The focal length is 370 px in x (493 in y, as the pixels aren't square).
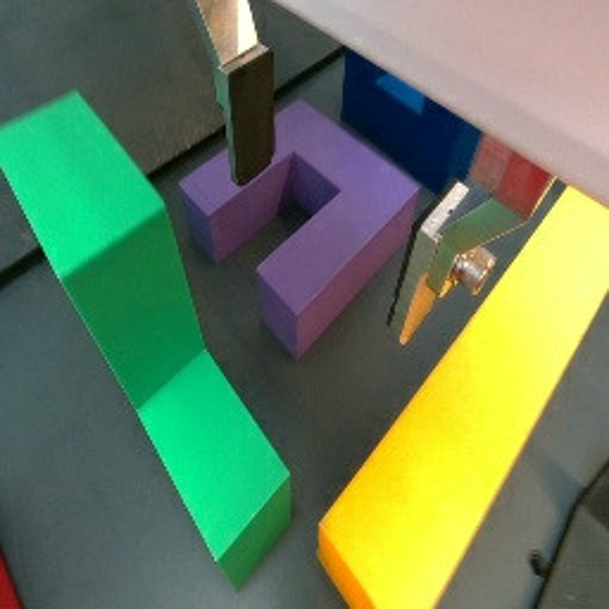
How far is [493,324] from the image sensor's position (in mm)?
161

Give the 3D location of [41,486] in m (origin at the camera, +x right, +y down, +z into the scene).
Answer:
(-0.114, 0.060, 0.164)

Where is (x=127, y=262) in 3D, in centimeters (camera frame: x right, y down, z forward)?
(-4.7, -0.9, 10.2)

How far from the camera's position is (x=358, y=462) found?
0.560 ft

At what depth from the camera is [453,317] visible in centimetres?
20.9

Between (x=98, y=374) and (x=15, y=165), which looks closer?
(x=15, y=165)

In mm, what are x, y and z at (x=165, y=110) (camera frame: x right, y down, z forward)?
(-92, -102, 257)

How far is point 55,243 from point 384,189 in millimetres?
167

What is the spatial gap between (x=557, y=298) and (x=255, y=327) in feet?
0.481

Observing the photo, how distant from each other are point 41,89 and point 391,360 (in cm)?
23.4

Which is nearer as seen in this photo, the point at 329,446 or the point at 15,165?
the point at 15,165

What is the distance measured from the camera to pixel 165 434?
129 millimetres

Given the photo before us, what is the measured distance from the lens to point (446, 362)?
0.152 m

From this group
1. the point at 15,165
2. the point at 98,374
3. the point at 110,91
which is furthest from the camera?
the point at 110,91

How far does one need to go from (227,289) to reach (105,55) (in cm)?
14.0

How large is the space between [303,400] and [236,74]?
0.113 meters

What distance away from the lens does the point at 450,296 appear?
0.216 m

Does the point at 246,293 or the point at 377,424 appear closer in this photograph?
the point at 377,424

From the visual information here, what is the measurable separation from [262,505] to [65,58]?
23.2 cm

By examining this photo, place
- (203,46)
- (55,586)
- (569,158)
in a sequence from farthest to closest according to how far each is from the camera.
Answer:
1. (203,46)
2. (55,586)
3. (569,158)

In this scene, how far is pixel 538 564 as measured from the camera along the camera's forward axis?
15.1 cm

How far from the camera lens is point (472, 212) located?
10.2cm

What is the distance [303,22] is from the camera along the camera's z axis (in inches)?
12.41
